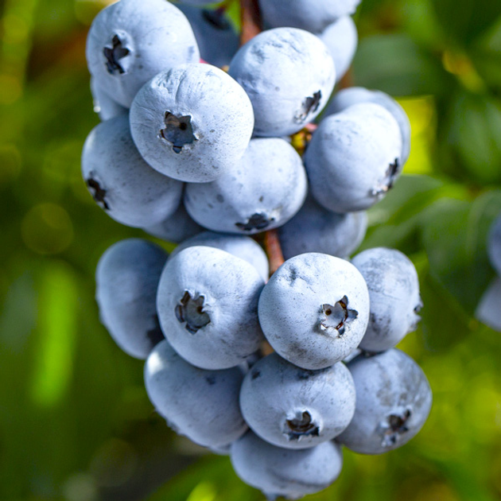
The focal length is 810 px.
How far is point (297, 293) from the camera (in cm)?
9.8
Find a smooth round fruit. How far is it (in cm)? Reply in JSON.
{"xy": [192, 122], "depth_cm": 9.8}
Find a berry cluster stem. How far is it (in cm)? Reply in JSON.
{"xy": [273, 250], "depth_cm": 11.5}
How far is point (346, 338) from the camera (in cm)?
9.9
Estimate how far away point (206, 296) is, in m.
0.102
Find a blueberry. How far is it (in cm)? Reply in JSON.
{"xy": [211, 307], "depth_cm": 10.2}
